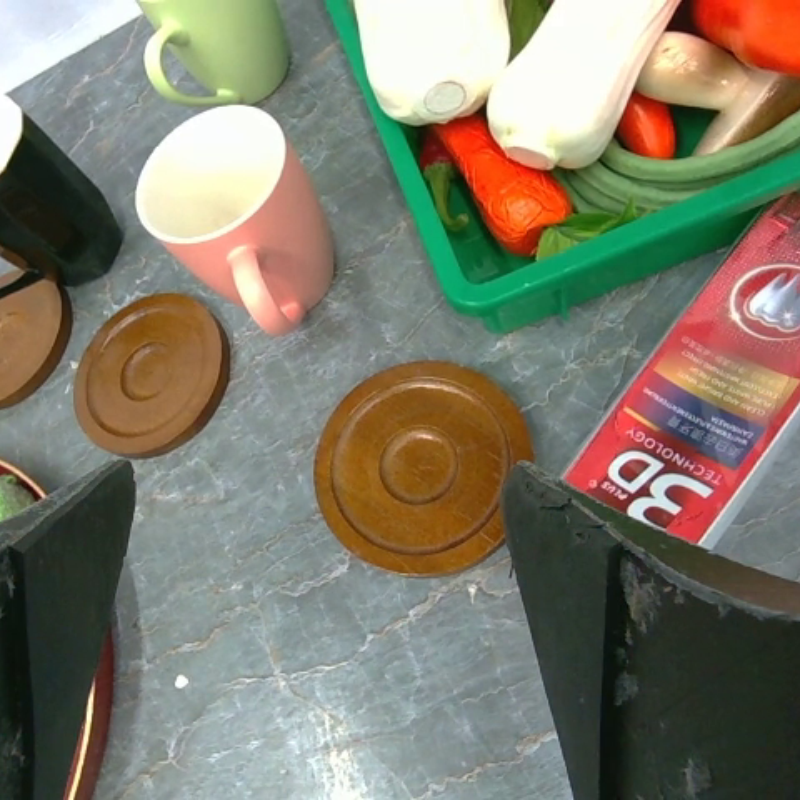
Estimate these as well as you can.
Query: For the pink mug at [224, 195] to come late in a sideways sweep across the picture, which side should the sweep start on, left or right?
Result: Right.
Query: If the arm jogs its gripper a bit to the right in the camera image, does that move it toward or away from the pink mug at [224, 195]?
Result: Away from.
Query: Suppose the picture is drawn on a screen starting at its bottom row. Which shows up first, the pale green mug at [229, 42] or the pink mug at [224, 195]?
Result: The pink mug.
